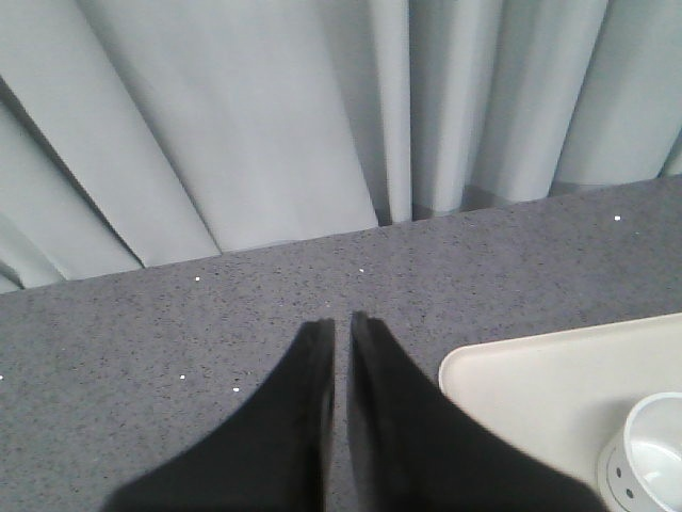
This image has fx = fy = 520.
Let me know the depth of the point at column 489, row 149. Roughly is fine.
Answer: About 63cm.
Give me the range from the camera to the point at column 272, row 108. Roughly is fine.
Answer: About 48cm.
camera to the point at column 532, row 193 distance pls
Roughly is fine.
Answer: About 64cm.
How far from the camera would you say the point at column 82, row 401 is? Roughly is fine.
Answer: About 52cm.
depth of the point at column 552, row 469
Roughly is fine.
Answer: About 6cm.
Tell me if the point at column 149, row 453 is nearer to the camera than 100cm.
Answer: Yes.
